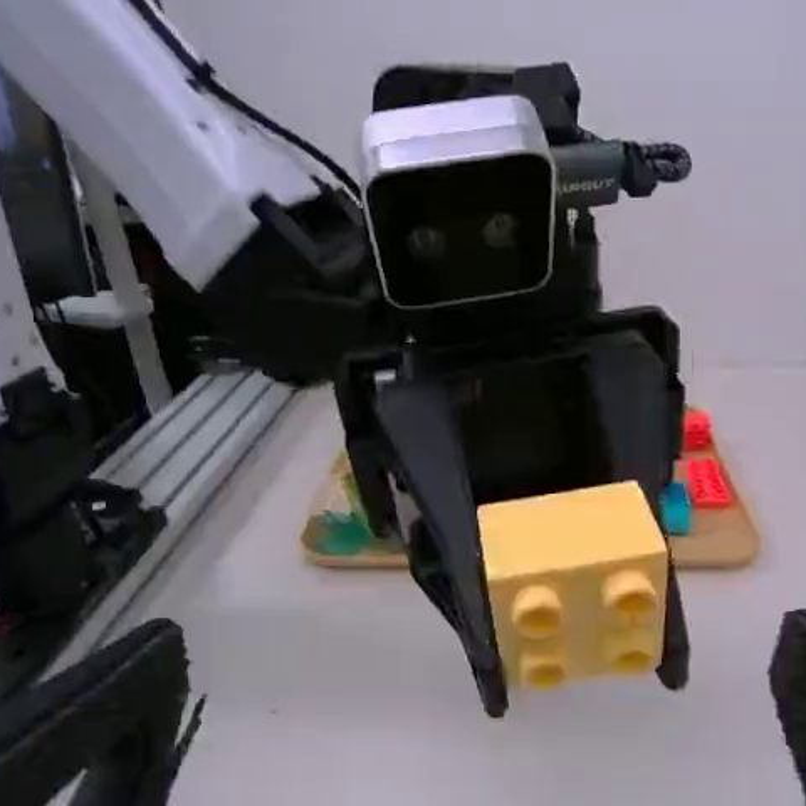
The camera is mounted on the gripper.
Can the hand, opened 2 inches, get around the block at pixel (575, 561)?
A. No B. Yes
B
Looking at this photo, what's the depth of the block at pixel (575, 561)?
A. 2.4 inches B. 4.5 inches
B
